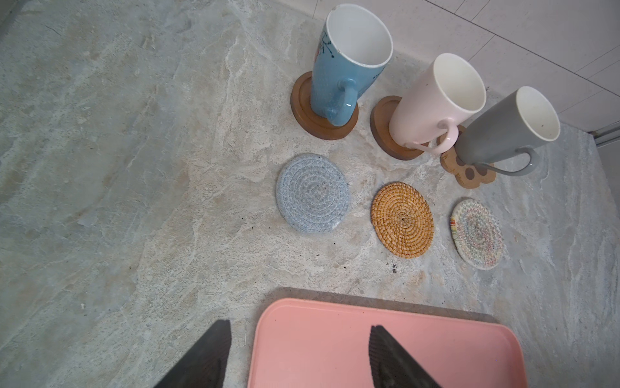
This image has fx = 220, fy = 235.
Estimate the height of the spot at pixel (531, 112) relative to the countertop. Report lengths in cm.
Approx. 9.4 cm.
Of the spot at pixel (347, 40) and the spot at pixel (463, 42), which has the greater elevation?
The spot at pixel (347, 40).
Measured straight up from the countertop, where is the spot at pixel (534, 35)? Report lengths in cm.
Approx. 9.0 cm.
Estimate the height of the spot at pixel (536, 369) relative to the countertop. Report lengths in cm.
Approx. 0.0 cm.
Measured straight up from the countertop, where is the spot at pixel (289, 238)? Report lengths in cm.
Approx. 0.0 cm.
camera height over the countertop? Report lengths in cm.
Approx. 27.2 cm.
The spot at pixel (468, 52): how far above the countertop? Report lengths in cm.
Approx. 3.0 cm.
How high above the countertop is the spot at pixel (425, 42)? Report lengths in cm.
Approx. 1.6 cm.
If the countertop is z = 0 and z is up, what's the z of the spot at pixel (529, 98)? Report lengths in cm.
Approx. 10.3 cm.
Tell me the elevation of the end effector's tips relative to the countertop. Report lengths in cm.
Approx. 17.1 cm.
